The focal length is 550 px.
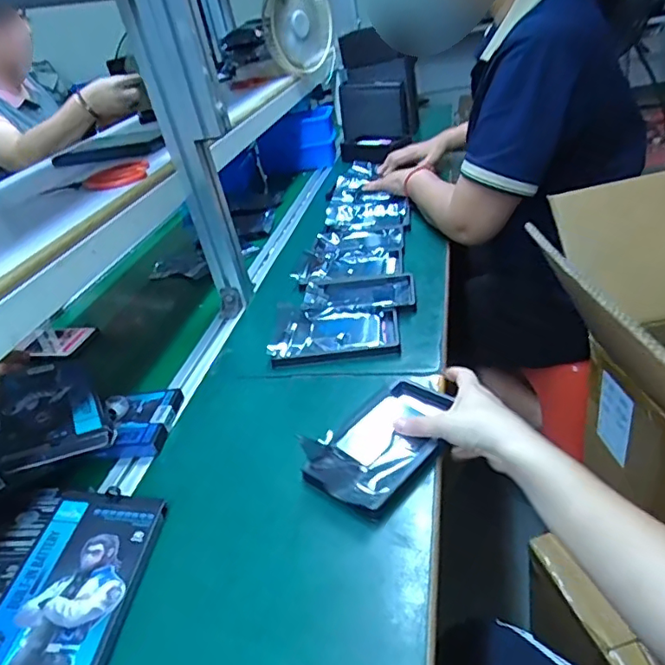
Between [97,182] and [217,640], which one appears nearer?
[217,640]

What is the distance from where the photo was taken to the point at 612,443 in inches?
24.85

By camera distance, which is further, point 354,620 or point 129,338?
point 129,338

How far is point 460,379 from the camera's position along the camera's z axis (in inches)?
22.69

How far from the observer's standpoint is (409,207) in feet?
3.425

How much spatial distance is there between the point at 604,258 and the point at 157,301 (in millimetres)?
1103

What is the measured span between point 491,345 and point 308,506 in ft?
2.113

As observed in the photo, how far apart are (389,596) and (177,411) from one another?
13.34 inches

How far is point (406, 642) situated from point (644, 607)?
0.170m

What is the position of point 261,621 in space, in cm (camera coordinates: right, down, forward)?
(-5.4, 21.7, 41.5)

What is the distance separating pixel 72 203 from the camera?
2.125ft

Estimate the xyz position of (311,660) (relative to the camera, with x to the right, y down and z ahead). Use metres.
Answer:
(-0.015, 0.227, 0.384)

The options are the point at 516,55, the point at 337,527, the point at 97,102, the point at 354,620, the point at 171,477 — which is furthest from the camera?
the point at 97,102

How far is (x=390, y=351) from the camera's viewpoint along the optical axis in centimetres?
67.6

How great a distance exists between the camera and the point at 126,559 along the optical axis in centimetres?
46.1

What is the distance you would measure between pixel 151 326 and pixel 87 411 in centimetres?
97.4

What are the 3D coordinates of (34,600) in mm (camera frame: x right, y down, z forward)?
(-231, 207, 427)

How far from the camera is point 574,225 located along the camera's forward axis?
74.5 centimetres

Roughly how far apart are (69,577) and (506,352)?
2.682 feet

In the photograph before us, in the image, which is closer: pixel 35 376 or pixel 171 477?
pixel 171 477

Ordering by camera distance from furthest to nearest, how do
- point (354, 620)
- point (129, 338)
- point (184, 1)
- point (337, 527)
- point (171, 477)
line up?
point (129, 338), point (184, 1), point (171, 477), point (337, 527), point (354, 620)

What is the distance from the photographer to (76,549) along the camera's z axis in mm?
467

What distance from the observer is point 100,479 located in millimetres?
581
